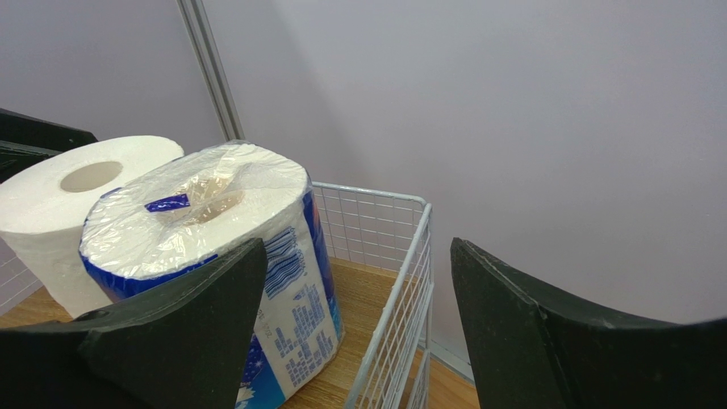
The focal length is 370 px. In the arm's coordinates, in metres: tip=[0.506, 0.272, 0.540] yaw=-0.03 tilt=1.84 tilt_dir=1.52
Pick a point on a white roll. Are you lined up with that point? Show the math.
White roll: at (49, 195)
Spot straight below the gripper: (357, 245)
Error right in the image ≈ -0.182 m
Error up in the image ≈ 0.063 m
Image right, in the arm's axes = (cos(yaw), sin(yaw)) = (cos(-0.03), sin(-0.03)) = (1.000, -0.030)
Image up, in the arm's axes = (-sin(yaw), cos(yaw)) = (0.030, 1.000)
Move = error right · image right + error up · image up = -0.182 · (1.000, -0.030) + 0.063 · (0.030, 1.000) = (-0.180, 0.068) m
Target = tip + move = (0.506, 0.272) + (-0.180, 0.068) = (0.326, 0.340) m
Length of the move = √((-0.180)² + 0.068²) = 0.192 m
Lined up (within 0.02 m)? 0.192 ≥ 0.02, so no
